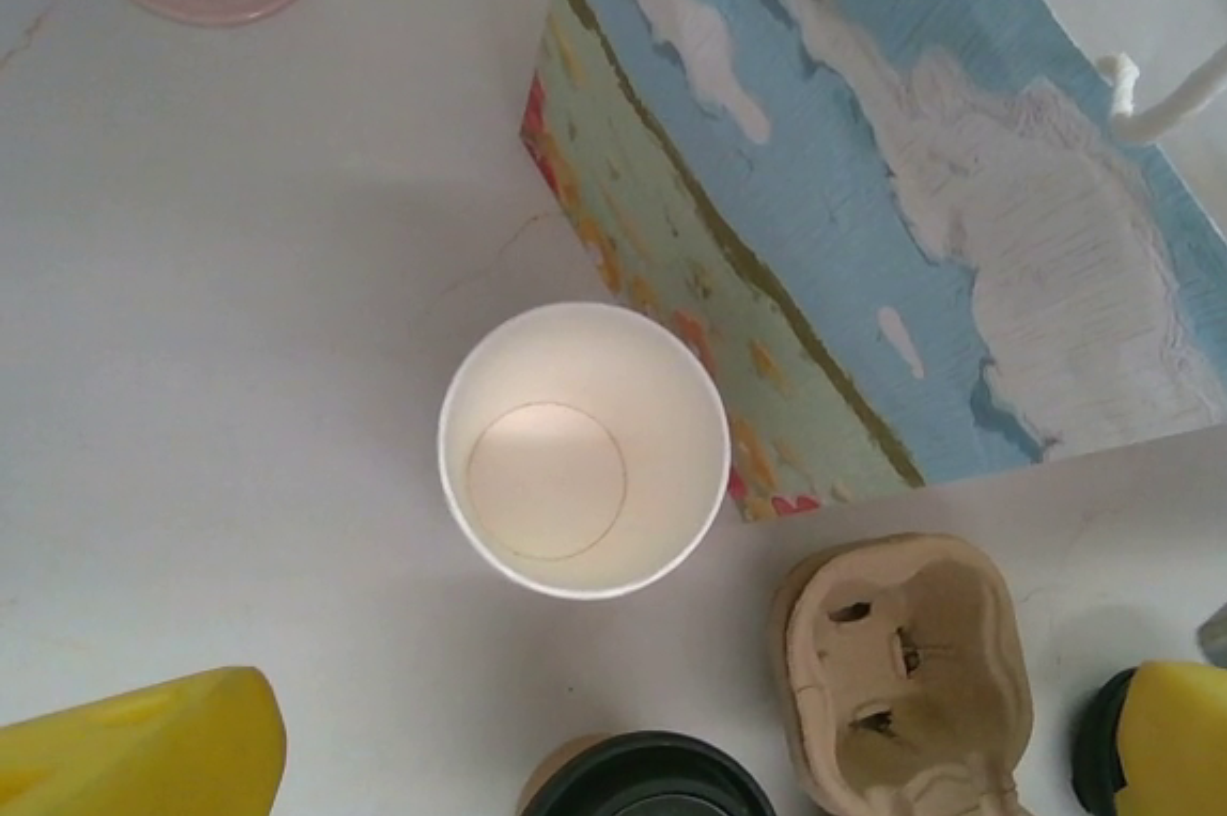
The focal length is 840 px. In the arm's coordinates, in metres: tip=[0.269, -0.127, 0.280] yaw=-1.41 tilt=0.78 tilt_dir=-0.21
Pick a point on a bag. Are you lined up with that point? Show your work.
Bag: at (819, 139)
Where the gripper would land if lowered straight down: (481, 649)
Error right in the image ≈ 0.059 m
Error up in the image ≈ 0.124 m
Image right, in the arm's axes = (cos(yaw), sin(yaw)) = (cos(-1.41), sin(-1.41)) = (0.160, -0.987)
Image up, in the arm's axes = (-sin(yaw), cos(yaw)) = (0.987, 0.160)
Move = error right · image right + error up · image up = 0.059 · (0.160, -0.987) + 0.124 · (0.987, 0.160) = (0.132, -0.038) m
Goal = tip + move = (0.269, -0.127) + (0.132, -0.038) = (0.401, -0.165) m
Length of the move = √(0.132² + (-0.038)²) = 0.137 m
Lined up (within 0.02 m)? 0.137 ≥ 0.02, so no
